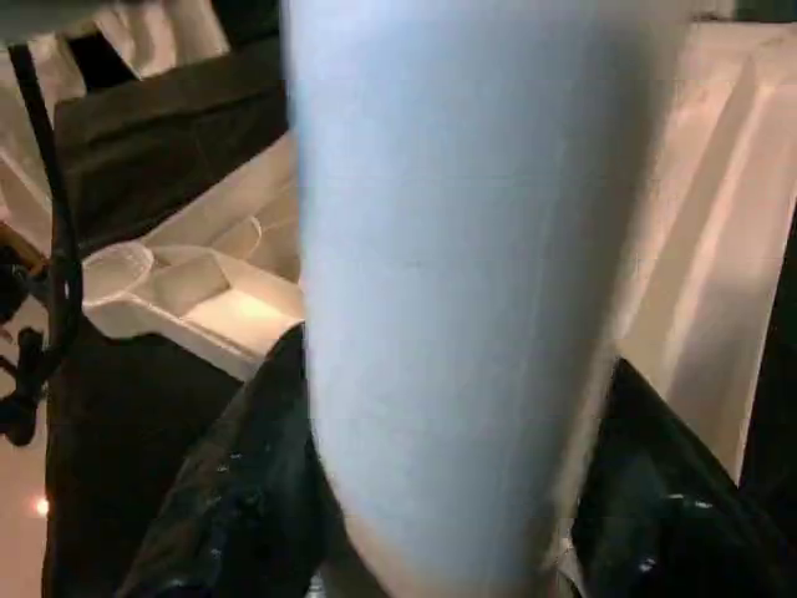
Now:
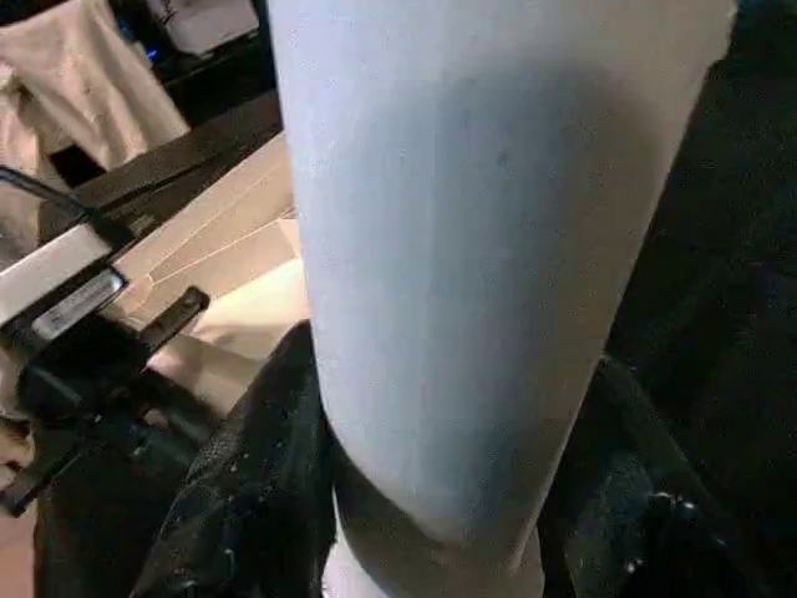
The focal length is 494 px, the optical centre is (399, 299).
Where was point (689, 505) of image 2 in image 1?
on the gripper
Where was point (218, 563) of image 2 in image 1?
on the gripper
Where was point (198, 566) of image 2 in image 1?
on the gripper
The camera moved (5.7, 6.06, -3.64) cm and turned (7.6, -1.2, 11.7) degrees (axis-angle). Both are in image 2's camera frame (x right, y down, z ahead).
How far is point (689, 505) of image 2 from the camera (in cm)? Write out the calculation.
Match in image 1: it moves with the camera, so can't triangulate
Depth: about 5.5 cm
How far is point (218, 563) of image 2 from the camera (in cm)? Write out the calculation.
Match in image 1: it moves with the camera, so can't triangulate
Depth: about 5.1 cm
